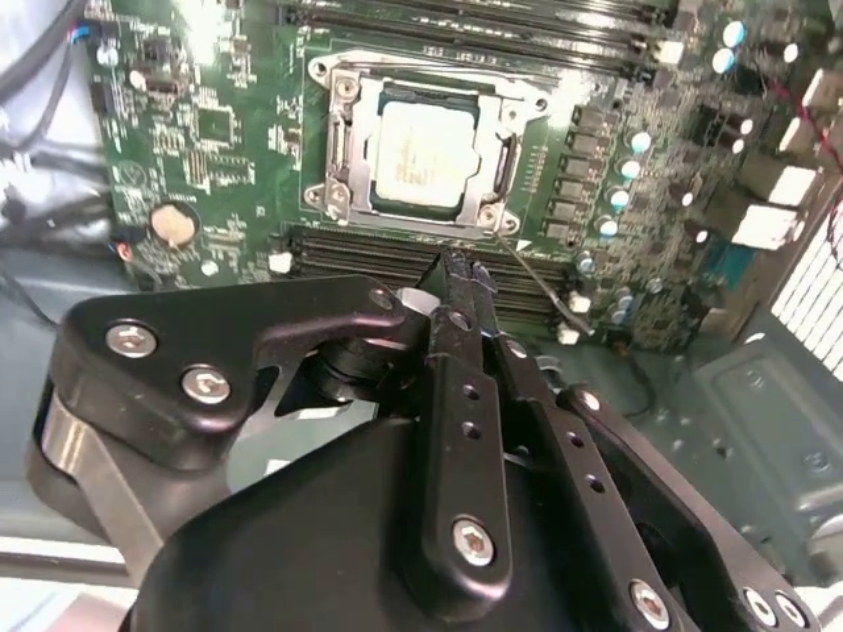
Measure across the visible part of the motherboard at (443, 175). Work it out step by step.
Real size: about 30.6 cm
Opposite edges: (111, 175), (821, 175)
Apparent size = 821 - 111 = 710 px
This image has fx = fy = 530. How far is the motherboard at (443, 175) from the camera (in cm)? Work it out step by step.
Depth = focal length * real size / apparent size = 530 * 30.6 / 710 = 22.8 cm
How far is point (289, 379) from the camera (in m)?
0.097
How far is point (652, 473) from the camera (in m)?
0.101
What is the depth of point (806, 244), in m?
0.215
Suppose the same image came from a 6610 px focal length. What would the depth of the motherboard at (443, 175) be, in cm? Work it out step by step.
Depth = focal length * real size / apparent size = 6610 * 30.6 / 710 = 284.9 cm
